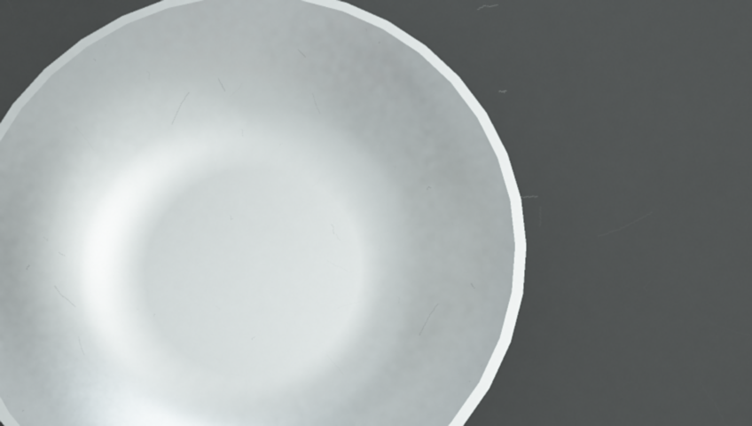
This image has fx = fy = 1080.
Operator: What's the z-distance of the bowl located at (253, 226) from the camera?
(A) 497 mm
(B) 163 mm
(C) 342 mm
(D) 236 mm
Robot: (C)
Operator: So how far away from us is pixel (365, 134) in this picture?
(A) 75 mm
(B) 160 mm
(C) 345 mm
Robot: (C)
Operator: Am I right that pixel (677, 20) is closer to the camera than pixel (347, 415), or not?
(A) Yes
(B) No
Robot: (B)
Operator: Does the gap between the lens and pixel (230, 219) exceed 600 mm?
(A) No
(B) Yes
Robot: (A)
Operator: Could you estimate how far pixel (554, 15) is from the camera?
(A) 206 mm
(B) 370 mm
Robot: (B)
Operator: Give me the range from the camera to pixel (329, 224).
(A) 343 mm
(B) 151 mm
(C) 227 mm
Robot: (A)
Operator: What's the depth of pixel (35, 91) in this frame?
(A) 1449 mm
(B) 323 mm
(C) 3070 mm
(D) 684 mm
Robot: (B)
